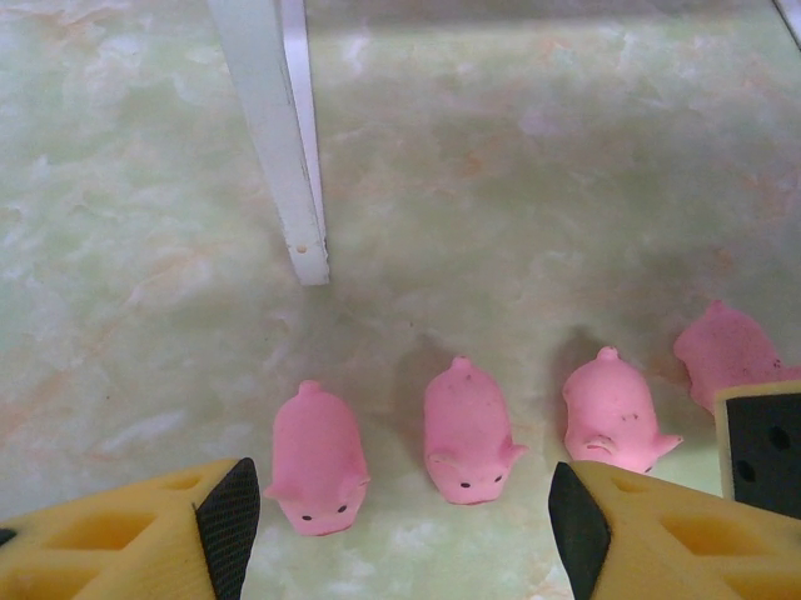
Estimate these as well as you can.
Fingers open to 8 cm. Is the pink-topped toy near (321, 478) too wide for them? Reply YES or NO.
NO

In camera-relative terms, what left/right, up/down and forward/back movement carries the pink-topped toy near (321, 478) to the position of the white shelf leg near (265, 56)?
left: 0.2 cm, then up: 10.4 cm, then back: 5.4 cm

